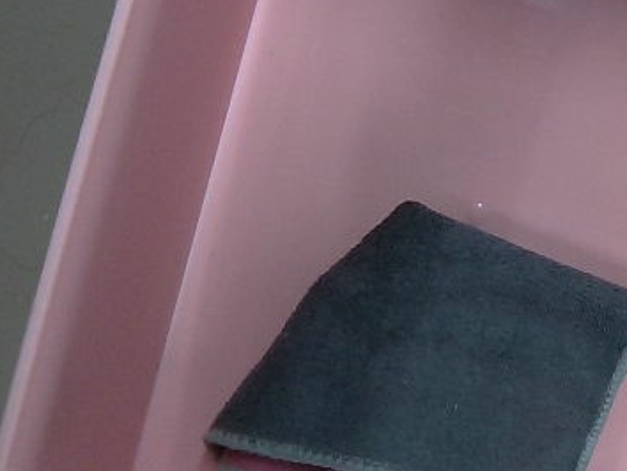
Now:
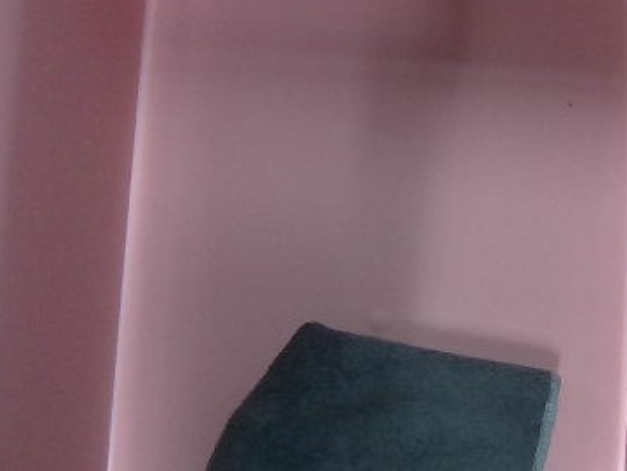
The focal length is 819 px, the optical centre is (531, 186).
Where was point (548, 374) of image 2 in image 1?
out of view
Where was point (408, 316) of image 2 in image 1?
[507, 214]
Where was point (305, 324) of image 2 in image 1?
[406, 202]
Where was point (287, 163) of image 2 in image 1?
[414, 39]
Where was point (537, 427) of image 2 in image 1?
[619, 347]
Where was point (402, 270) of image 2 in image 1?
[510, 167]
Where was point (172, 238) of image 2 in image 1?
[284, 91]
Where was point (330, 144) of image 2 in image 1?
[459, 28]
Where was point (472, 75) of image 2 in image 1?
out of view
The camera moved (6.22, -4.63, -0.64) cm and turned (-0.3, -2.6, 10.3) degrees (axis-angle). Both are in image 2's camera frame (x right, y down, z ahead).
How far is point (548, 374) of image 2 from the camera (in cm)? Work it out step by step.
In image 1: out of view, so can't triangulate
Estimated depth ≈ 35.6 cm
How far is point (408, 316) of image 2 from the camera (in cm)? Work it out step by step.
In image 1: (507, 214)
Lens distortion: small
Corrected for the turn = (507, 214) rotated by (0.3, 2.6, -10.3) degrees = (549, 210)
Shift in x = 549 − 408 = 141 px
Pixels from centre = 549 − 531 = 18 px
Depth = (focal length × move right − pixels from centre × move ahead) / shift = (819 × 6.22 − 18 × (-0.64)) / 141 = (5094.18 − (-11.52)) / 141 = 5105.7 / 141 = 36.2 cm
